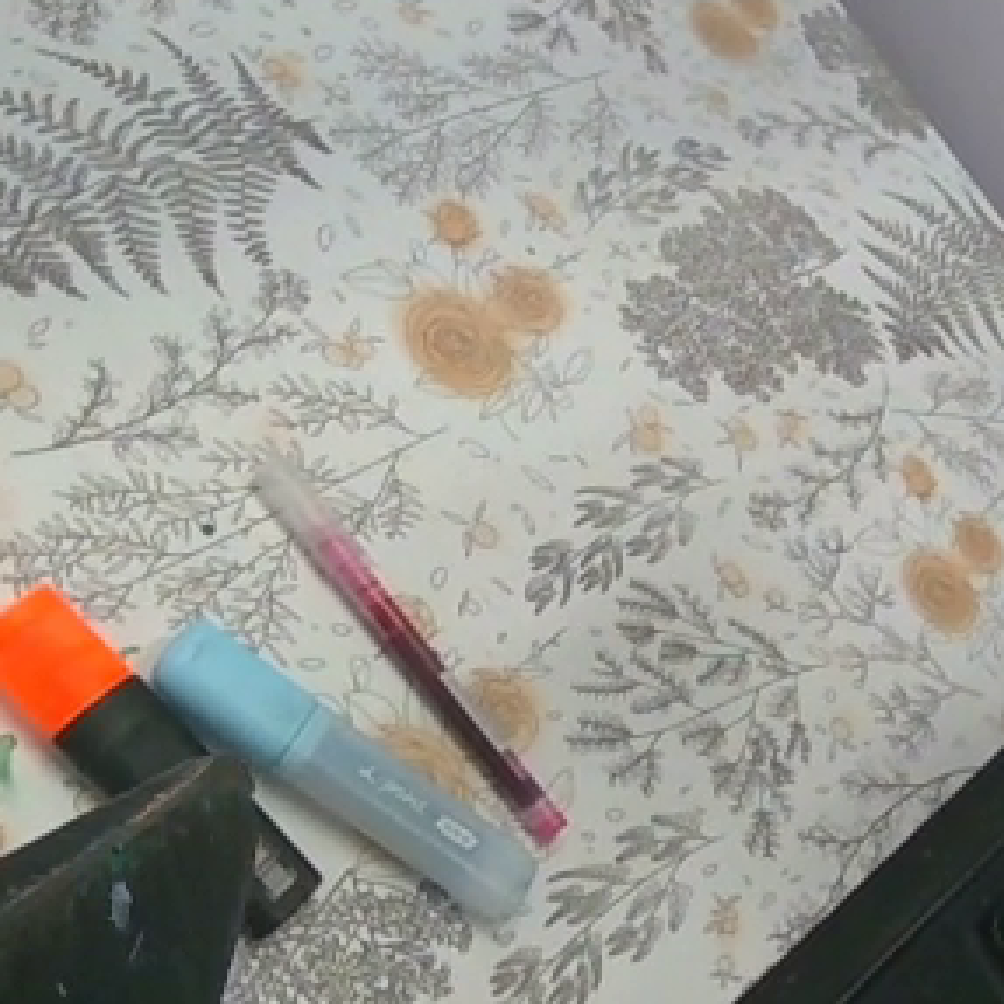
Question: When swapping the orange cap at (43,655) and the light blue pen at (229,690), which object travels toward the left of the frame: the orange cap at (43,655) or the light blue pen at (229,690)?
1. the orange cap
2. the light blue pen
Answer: 2

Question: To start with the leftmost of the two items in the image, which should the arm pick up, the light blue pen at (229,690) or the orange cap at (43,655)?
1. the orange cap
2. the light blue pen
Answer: 1

